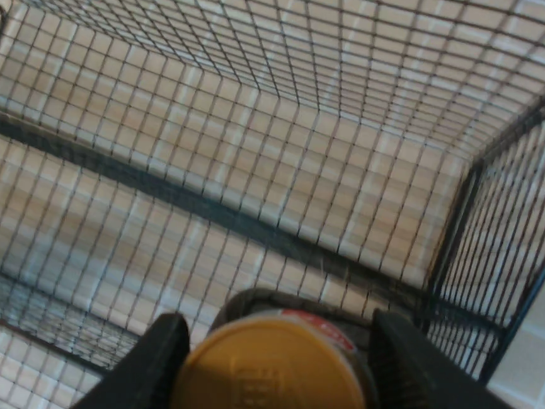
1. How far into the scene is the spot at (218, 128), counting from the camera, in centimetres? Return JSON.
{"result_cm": 40}
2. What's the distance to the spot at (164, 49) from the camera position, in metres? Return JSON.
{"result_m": 0.42}
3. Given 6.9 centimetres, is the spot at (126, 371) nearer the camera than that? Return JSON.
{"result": false}
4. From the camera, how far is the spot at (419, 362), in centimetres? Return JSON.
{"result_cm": 9}
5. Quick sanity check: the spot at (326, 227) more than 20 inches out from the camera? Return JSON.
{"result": false}
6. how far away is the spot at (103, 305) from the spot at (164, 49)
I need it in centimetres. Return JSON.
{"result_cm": 19}
